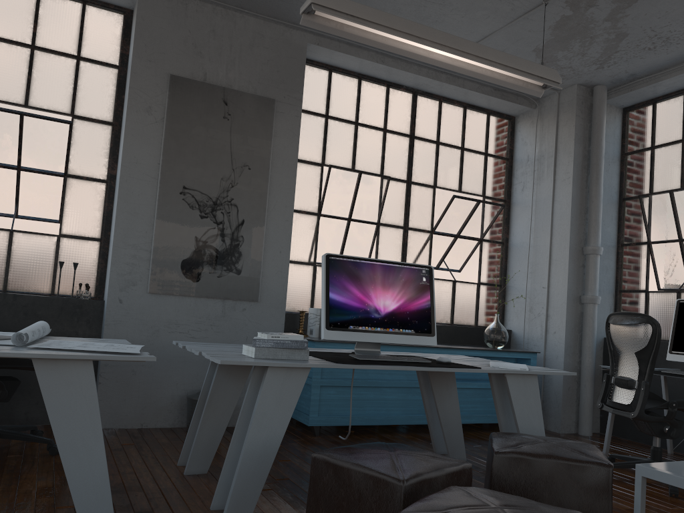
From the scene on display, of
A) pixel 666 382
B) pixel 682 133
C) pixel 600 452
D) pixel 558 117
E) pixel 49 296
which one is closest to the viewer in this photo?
pixel 600 452

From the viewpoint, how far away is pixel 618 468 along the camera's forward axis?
4.14 metres

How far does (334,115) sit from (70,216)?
2.42 meters

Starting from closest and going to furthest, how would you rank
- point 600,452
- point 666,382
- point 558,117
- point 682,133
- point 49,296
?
point 600,452 < point 49,296 < point 666,382 < point 682,133 < point 558,117

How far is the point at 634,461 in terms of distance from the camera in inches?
152

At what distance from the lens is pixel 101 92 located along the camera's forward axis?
4.53 m

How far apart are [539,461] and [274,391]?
3.76 feet

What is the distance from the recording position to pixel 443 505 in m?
1.70

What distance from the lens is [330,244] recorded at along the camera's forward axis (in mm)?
5450

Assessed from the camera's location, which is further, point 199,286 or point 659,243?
point 659,243

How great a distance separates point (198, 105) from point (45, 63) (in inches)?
44.6

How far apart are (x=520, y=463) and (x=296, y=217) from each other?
3.29 metres

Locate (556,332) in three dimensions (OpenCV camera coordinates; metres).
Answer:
(2.00, 0.55, 5.53)

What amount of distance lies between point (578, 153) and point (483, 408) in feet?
8.36

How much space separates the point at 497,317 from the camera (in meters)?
5.63

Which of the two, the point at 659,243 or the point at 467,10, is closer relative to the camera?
the point at 467,10

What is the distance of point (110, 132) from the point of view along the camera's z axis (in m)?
4.55

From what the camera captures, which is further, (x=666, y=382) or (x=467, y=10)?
(x=666, y=382)

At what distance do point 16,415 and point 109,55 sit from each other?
2.73m

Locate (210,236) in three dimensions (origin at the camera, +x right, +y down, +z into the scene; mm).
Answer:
(-1008, -282, 4525)

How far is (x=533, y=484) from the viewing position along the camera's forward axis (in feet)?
7.77

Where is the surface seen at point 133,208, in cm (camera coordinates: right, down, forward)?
(-151, -47, 430)

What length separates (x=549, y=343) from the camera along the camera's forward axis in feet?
18.3
